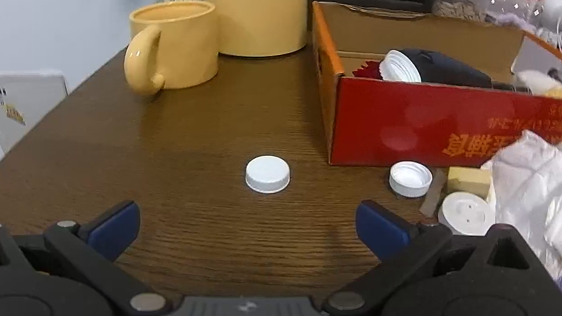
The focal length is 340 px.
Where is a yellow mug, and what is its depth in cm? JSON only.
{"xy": [173, 46], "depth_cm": 32.4}
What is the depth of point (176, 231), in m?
0.191
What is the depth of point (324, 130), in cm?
27.1
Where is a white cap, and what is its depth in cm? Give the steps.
Position in the image: (267, 173)
Endpoints: (245, 174), (289, 174)
Apparent size = 289 - 245 = 44 px
Actual size ≈ 2.8 cm
Depth = focal length × actual size / apparent size = 340 × 2.8 / 44 = 21.6 cm
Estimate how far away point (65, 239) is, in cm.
8.1
